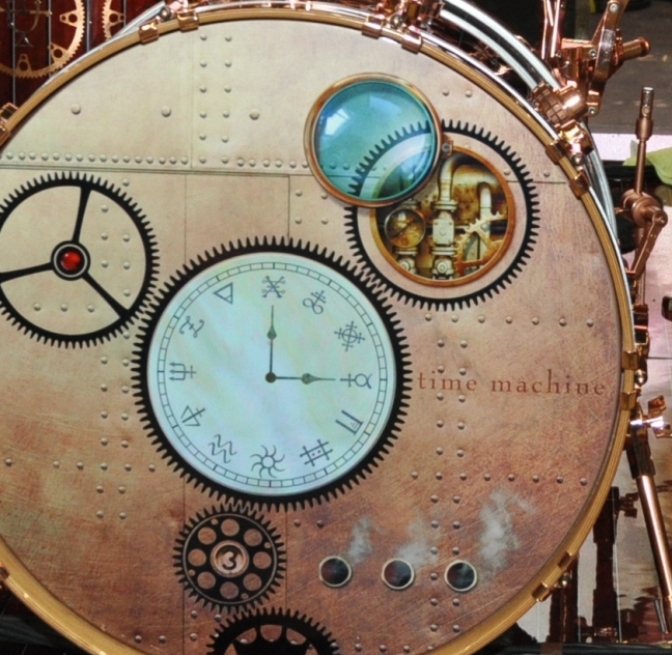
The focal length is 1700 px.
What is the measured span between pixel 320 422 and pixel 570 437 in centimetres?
35

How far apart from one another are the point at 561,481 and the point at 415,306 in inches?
12.7

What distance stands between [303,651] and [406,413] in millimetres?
390

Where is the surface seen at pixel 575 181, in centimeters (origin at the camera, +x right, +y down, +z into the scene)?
(32, -20, 229)

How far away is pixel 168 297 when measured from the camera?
240cm

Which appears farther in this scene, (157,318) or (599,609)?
(599,609)

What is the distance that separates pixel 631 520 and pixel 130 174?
1.34 m

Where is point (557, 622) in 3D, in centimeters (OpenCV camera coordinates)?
(37, 50, 286)

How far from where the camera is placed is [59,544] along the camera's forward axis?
2481 millimetres

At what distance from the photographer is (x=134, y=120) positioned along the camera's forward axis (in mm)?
2351

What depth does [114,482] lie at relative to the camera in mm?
2452

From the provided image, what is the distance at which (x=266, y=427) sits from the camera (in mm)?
2427

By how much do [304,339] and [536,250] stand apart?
350 mm

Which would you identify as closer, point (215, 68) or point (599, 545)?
point (215, 68)

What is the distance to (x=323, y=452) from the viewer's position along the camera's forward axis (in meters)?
2.42

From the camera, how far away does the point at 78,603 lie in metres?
2.49

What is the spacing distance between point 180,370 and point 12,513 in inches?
13.1

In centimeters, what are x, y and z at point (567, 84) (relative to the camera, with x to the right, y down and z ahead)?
(34, -35, 247)

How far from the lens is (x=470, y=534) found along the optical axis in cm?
243

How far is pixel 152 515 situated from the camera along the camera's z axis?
8.07 feet
